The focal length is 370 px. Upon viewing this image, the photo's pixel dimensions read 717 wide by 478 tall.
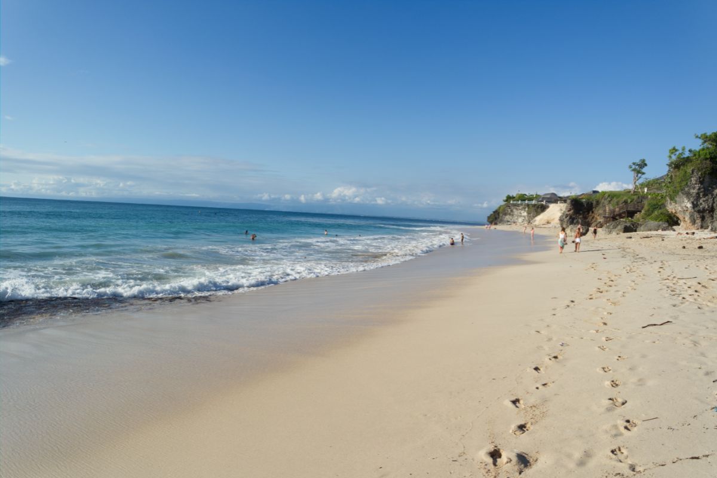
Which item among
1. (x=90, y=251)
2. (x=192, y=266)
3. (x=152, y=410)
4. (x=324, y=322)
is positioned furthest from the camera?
(x=90, y=251)

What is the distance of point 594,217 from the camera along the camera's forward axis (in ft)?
171

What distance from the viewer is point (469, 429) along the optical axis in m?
3.42

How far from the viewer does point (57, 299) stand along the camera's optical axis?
9070 mm

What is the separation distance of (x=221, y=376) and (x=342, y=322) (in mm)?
3068

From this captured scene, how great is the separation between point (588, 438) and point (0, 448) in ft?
17.3

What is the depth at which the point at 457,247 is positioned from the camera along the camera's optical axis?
29.8m

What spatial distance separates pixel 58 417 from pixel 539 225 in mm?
75910

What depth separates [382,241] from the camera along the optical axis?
112 feet

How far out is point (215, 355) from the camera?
5738mm

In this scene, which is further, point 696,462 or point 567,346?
point 567,346

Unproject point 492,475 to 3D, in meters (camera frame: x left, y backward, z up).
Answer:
(-1.02, -2.77, -1.79)

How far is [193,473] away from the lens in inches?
119

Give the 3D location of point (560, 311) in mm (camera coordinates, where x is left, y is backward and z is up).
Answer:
(-4125, -7457, -1481)

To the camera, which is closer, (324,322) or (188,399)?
(188,399)

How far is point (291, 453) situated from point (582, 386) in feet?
10.5

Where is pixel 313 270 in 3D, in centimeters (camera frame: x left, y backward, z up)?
(189, -1534, -132)

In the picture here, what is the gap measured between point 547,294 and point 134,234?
2850 centimetres

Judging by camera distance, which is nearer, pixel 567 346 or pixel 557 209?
pixel 567 346

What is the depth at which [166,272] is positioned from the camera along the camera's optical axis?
13.2m

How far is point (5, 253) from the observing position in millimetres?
15703

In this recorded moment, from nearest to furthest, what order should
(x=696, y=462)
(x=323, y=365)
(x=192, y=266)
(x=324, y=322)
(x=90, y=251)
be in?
(x=696, y=462), (x=323, y=365), (x=324, y=322), (x=192, y=266), (x=90, y=251)

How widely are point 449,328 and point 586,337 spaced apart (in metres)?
2.20
